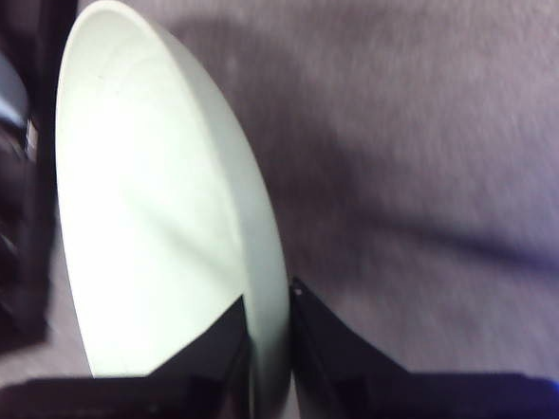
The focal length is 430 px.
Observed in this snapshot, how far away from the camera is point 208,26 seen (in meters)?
0.23

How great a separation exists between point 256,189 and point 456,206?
95 millimetres

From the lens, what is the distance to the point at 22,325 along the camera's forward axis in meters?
0.33

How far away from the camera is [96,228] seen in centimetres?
23.0

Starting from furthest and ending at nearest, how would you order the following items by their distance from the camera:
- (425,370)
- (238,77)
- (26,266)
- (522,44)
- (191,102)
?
(26,266)
(238,77)
(425,370)
(522,44)
(191,102)

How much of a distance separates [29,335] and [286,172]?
25.9 centimetres

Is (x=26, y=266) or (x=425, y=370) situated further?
(x=26, y=266)

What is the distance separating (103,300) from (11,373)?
28.1cm

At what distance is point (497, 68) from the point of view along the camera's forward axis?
0.15 meters

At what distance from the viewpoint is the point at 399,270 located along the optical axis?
178 mm

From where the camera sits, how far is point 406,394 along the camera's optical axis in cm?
5.5

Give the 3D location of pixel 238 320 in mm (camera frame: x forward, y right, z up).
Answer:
(101, -10, -26)

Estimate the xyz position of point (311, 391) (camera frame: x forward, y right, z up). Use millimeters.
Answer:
(98, 7, -41)

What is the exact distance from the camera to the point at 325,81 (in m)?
0.19

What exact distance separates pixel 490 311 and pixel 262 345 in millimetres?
103

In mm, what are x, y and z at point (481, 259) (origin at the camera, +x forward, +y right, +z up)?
(160, 75, -18)

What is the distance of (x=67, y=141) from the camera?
21.7 cm

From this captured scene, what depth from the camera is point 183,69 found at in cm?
10.2

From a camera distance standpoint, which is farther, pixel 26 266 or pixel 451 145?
pixel 26 266

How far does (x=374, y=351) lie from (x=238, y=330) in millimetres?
30

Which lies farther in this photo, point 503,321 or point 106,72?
point 106,72

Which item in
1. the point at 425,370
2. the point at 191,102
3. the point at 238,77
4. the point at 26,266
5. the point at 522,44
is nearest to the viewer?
the point at 191,102

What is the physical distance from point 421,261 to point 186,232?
0.10 m
